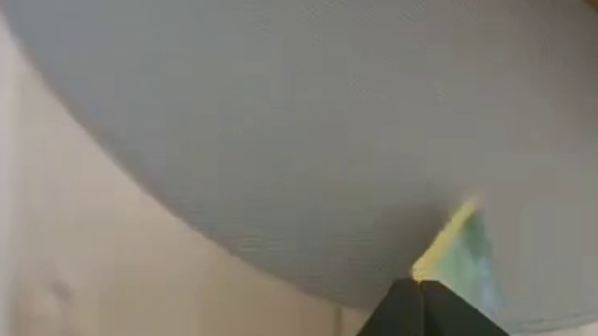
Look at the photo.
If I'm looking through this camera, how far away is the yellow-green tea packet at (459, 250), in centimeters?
Roughly 16.0 cm.
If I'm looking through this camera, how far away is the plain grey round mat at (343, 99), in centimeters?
Roughly 17.2 cm.
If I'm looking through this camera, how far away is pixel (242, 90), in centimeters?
Roughly 16.6 cm.
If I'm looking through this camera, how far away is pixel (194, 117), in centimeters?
Roughly 16.3 cm.
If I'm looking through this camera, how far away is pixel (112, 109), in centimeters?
Roughly 16.0 cm.
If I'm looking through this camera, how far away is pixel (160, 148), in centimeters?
Roughly 16.0 cm.
